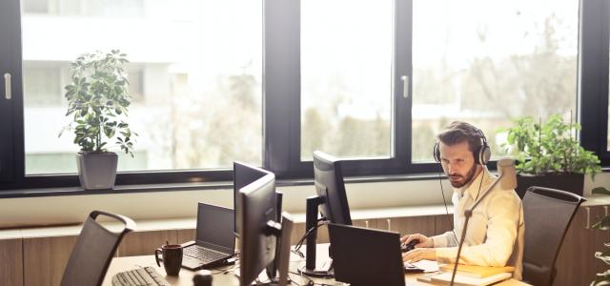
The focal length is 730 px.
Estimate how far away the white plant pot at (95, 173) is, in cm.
365.6
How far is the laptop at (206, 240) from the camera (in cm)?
294.3
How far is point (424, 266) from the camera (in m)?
2.766
